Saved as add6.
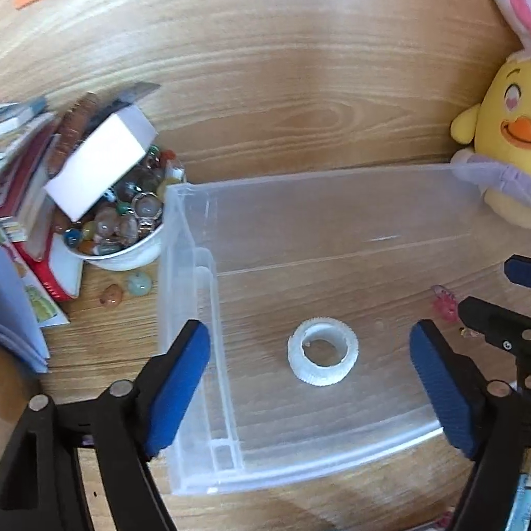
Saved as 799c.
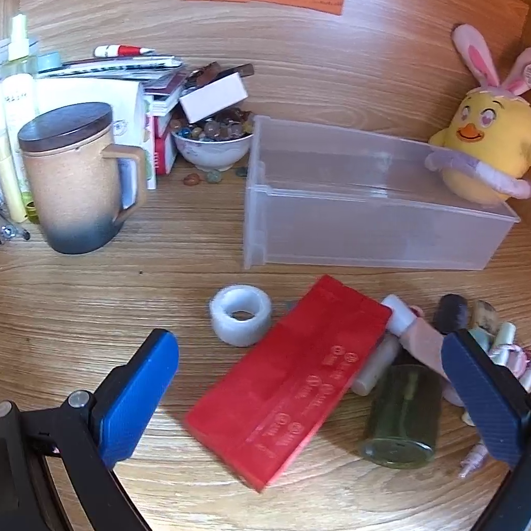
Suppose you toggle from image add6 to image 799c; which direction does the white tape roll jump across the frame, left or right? left
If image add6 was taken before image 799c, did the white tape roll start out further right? yes
